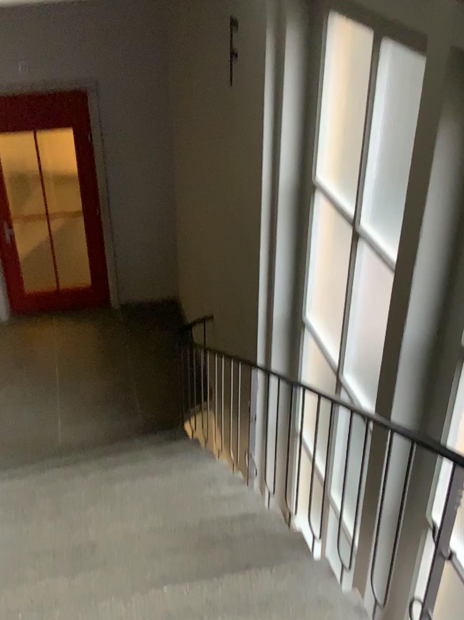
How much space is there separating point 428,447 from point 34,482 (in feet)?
9.21

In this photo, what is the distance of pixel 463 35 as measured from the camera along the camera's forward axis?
2073 mm

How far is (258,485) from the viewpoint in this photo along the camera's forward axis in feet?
14.1

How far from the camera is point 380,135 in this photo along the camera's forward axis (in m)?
3.11

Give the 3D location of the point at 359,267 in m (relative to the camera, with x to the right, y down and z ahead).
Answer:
(0.61, -0.20, 3.57)

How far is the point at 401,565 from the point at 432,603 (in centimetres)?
48

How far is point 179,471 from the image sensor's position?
473 cm

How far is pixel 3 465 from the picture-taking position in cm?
476

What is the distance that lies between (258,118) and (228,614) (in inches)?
103

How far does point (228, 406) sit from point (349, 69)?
7.38ft

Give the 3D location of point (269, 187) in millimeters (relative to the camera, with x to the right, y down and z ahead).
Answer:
(222, -723, 4412)

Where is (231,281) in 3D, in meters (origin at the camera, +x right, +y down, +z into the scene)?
(0.00, -0.19, 4.91)

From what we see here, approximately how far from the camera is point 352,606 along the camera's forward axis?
2881 mm

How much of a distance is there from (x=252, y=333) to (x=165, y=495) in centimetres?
120

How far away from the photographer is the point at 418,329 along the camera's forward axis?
2.73 metres

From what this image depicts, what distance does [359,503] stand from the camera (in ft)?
9.67

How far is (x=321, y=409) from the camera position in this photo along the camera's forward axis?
3264 millimetres

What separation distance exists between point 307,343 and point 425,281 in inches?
79.4
